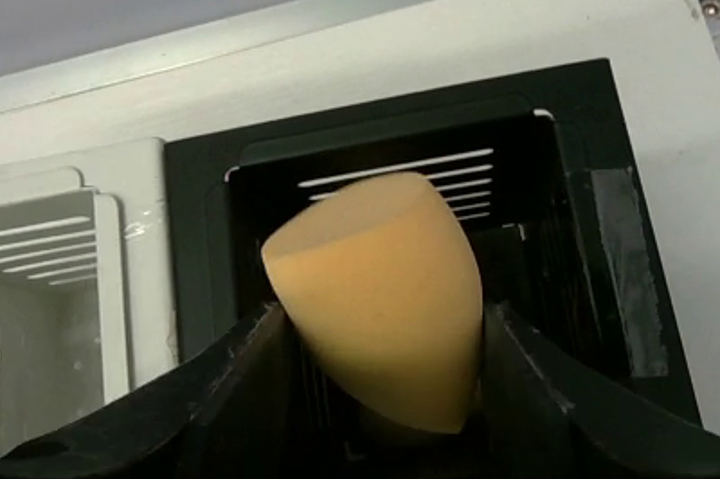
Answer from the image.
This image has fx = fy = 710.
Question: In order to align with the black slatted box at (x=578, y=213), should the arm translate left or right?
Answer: right

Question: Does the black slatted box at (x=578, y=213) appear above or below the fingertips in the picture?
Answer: above

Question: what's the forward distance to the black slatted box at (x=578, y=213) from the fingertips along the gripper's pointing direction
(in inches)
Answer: 0.8 inches

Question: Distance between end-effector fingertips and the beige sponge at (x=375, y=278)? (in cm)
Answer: 2.4 centimetres

